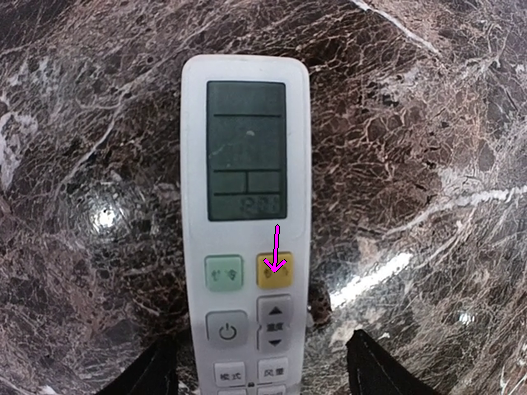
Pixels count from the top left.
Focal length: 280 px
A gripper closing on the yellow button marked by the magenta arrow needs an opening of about 0.4 inches.
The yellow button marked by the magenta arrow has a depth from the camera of 3.0 inches.
